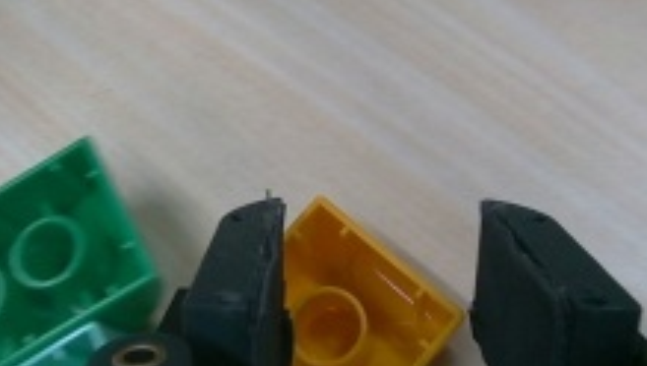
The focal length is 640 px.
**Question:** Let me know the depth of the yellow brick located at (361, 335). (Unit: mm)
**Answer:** Estimated at 93 mm.

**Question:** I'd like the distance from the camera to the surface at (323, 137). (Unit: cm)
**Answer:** Approximately 14.1 cm.

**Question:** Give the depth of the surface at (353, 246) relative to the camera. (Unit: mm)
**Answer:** The surface at (353, 246) sits about 103 mm away.

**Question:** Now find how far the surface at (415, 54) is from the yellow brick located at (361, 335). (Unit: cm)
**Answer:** roughly 7.4 cm

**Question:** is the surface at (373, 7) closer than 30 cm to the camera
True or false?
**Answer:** true

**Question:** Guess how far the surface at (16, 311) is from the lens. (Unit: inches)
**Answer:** Roughly 4.5 in from the viewpoint.

